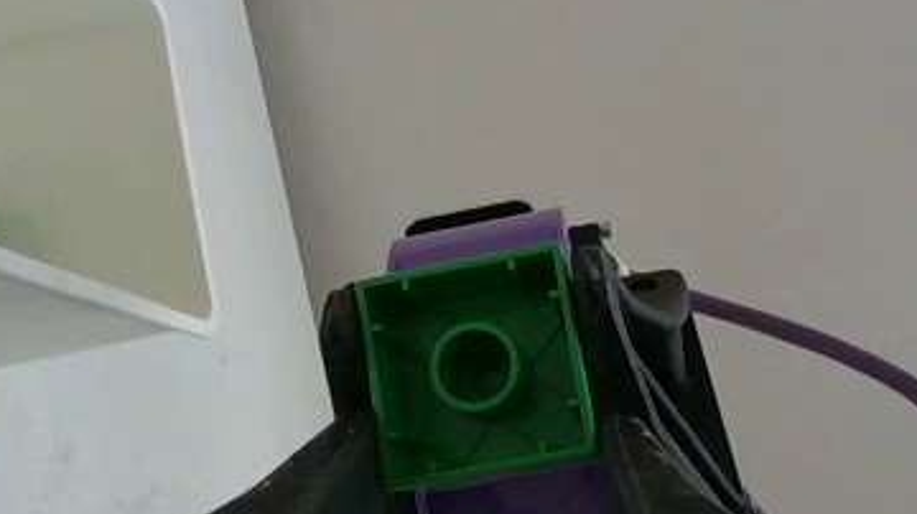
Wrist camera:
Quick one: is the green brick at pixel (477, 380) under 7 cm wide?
yes
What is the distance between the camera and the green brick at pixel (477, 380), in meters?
approx. 0.150 m
